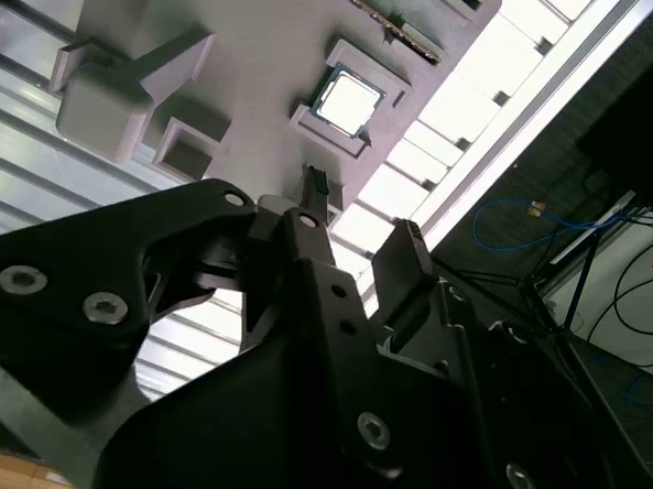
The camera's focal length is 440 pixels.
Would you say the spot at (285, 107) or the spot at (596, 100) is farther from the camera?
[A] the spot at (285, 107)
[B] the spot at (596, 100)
B
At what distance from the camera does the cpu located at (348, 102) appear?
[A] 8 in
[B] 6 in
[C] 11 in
C
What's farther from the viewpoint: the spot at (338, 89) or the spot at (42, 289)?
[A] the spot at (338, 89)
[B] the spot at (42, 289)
A
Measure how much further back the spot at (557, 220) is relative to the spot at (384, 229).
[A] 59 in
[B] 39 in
B
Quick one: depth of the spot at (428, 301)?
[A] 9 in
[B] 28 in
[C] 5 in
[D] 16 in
C
